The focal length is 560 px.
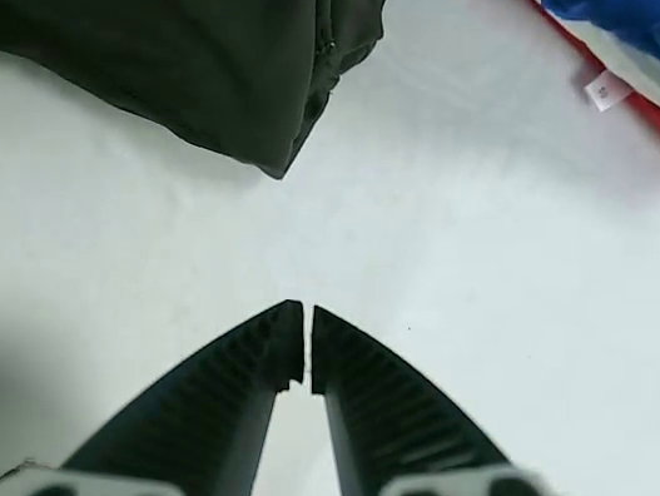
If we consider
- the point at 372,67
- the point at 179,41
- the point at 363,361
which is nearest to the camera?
the point at 363,361

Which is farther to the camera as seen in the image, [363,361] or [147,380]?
[147,380]

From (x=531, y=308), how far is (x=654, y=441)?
0.095 metres

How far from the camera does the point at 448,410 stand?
9.5 cm

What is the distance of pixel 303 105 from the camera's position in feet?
0.634

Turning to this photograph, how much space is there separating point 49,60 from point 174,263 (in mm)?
82

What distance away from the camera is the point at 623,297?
9.96 inches

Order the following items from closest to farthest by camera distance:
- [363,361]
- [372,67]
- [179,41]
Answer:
[363,361] → [179,41] → [372,67]

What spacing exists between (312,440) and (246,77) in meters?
0.147

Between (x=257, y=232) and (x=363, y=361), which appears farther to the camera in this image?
(x=257, y=232)

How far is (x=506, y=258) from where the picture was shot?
240mm

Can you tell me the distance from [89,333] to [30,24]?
0.358 ft

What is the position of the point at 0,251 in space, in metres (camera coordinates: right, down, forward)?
(-0.118, 0.001, 0.204)

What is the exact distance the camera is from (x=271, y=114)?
190 mm

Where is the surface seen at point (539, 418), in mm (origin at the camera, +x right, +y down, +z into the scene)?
(94, 77, 255)

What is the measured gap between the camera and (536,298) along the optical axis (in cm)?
24.6

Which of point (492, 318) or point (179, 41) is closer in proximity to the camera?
point (179, 41)

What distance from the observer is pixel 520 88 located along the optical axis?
0.230 meters

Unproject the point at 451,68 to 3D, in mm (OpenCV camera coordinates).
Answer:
(48, -72, 224)

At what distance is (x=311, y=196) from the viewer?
22.2 centimetres

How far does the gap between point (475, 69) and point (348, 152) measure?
2.42 inches

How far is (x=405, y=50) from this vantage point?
0.722 ft
